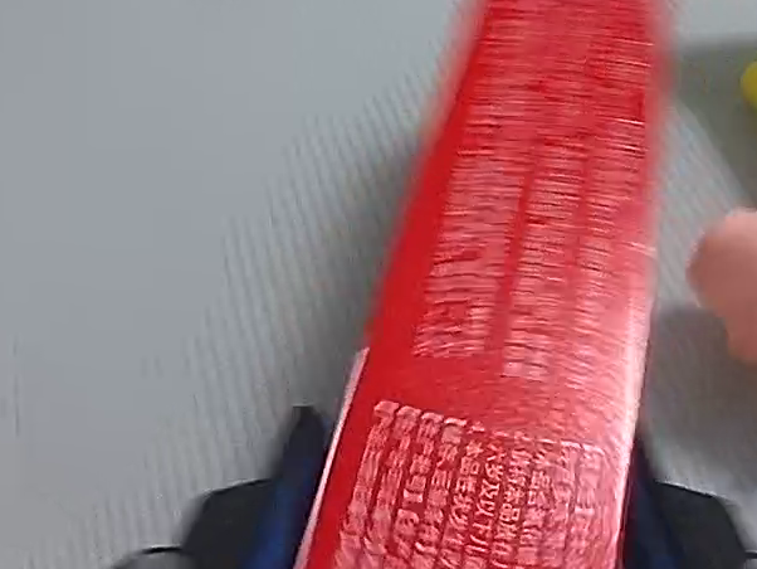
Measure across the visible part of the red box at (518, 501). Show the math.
Actual span ≈ 3.5 cm
Edge pixels: (330, 456), (621, 526)
Span in the image = sqrt((621 - 330)^2 + (526 - 456)^2) = 299 px
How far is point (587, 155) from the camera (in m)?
0.12
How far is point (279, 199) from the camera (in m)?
0.18
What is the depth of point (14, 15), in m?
0.24
